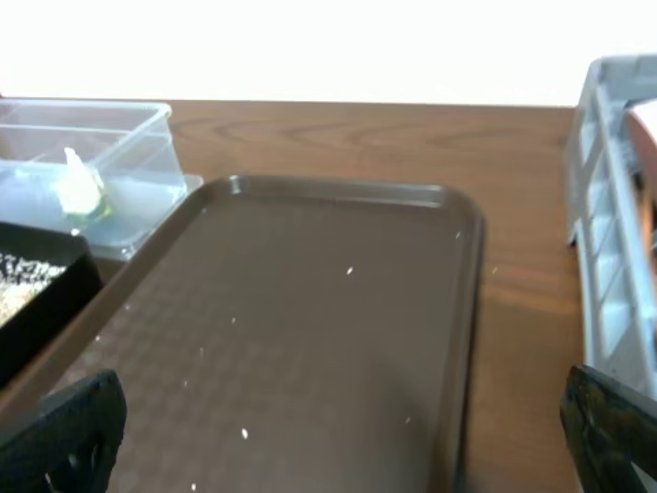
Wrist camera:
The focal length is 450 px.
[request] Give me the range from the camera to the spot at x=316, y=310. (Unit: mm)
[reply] It's roughly 346 mm from the lens.
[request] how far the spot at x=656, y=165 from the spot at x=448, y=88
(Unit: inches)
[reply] 13.0 in or so.
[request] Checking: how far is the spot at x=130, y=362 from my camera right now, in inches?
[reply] About 13.1 in from the camera.
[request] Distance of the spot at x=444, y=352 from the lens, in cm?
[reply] Somewhere near 29.9 cm.
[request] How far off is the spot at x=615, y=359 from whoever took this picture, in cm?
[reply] Close to 20.9 cm.
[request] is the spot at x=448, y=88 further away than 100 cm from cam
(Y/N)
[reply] N.
